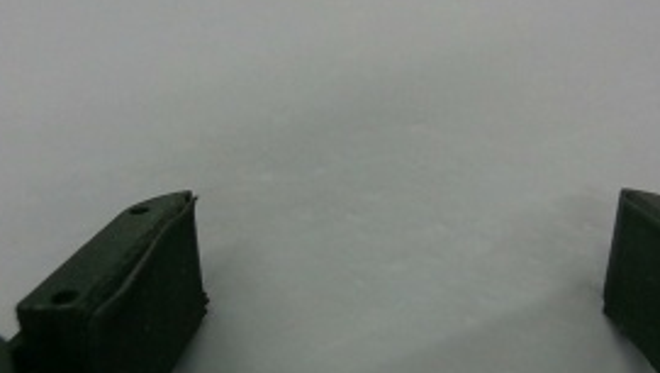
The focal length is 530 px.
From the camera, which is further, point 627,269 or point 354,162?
point 354,162

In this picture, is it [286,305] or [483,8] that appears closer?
[286,305]

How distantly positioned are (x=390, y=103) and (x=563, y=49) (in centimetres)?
4.9

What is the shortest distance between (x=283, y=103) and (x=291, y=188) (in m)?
0.023

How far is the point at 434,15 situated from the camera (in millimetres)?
139

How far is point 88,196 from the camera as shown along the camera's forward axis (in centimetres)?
11.8

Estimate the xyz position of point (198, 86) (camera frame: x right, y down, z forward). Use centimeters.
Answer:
(-3.2, -2.4, 13.1)

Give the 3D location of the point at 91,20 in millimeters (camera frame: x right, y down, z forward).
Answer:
(-63, -44, 145)

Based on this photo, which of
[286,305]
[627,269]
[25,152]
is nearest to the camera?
[627,269]

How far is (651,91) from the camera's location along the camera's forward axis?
0.407 ft

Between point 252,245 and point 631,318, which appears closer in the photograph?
point 631,318

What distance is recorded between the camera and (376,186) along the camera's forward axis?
11.5 centimetres

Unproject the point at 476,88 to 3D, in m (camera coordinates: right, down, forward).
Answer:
(0.036, -0.024, 0.126)

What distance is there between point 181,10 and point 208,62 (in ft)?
0.069

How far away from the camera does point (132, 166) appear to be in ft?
0.396

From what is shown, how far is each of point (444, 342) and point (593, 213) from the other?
0.043m

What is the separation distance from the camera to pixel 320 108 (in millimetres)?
126

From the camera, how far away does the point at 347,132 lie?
4.81 inches

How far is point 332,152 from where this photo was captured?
0.120 meters

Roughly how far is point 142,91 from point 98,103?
11 millimetres

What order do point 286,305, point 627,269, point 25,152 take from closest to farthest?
1. point 627,269
2. point 286,305
3. point 25,152

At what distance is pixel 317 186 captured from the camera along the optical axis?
11.6 centimetres
